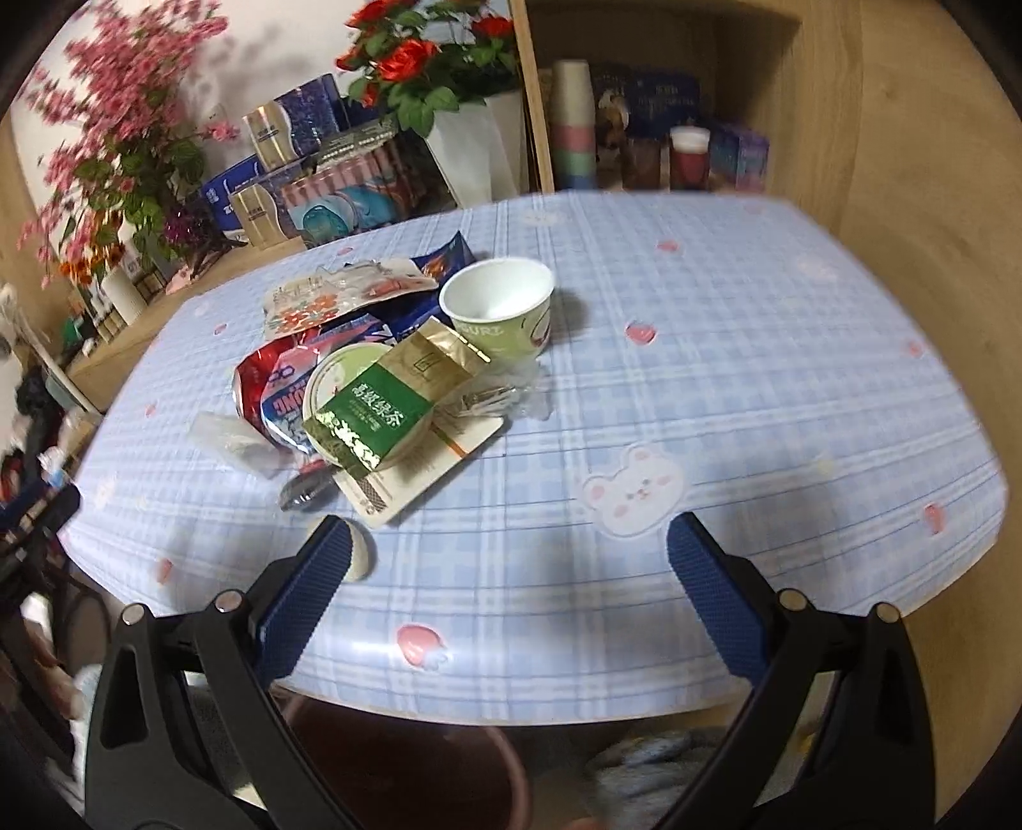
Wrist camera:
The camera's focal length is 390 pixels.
### Is the cup located at (495, 304) narrower than 18 centimeters or not?
yes

### Hey, how would you shift the cup located at (495, 304) so it ends up where the tea packet located at (381, 413) is? Use the camera's left/right, up/down and forward/back. In cm, please.
6.2 centimeters to the left; 8.9 centimeters down; 9.8 centimeters back

